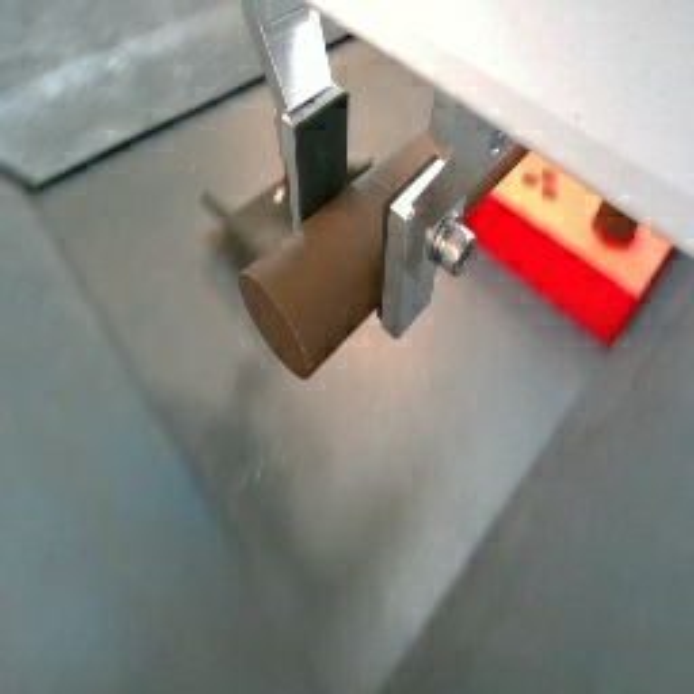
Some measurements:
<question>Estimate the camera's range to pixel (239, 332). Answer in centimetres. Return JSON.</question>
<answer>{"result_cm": 36.5}</answer>
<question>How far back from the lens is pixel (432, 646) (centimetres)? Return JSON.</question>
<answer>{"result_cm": 23.2}</answer>
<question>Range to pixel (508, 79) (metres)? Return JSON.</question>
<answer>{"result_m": 0.062}</answer>
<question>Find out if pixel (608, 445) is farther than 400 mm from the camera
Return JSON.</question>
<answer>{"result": false}</answer>
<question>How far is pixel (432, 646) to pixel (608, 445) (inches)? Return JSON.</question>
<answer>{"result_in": 5.8}</answer>
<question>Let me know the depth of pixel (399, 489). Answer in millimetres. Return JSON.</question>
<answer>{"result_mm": 297}</answer>
